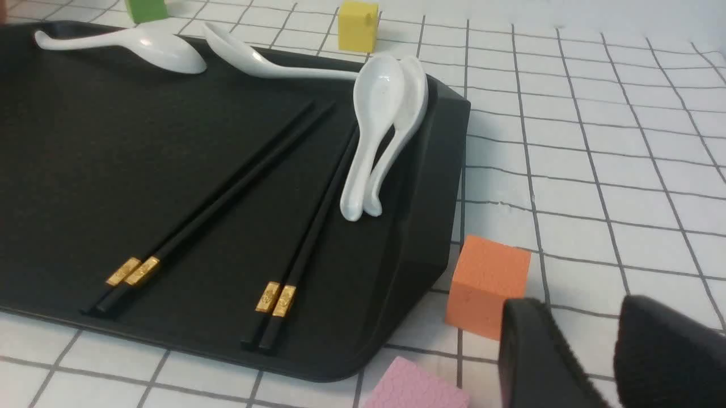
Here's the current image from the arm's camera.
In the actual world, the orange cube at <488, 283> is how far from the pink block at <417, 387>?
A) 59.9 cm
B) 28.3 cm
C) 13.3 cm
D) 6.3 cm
D
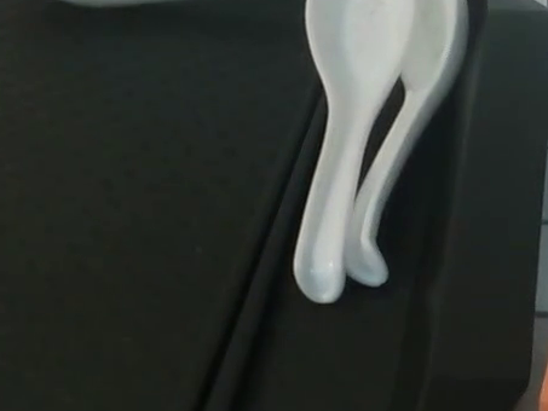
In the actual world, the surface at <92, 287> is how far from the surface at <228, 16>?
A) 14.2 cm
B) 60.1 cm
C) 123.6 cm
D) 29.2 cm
A
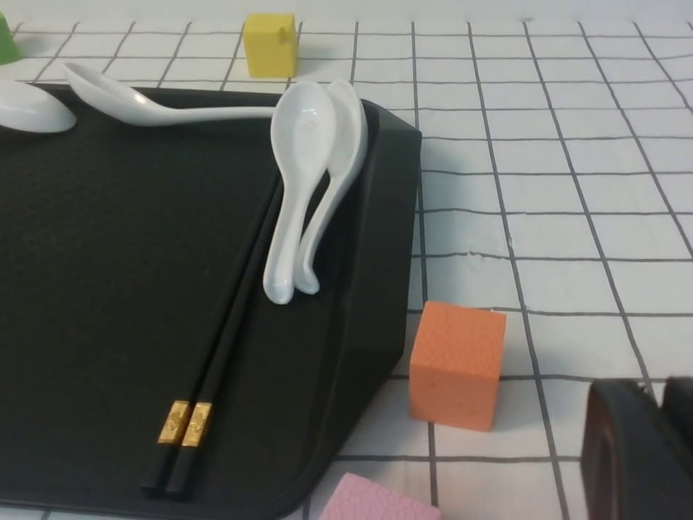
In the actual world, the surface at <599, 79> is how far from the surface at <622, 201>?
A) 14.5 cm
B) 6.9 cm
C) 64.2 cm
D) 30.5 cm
A
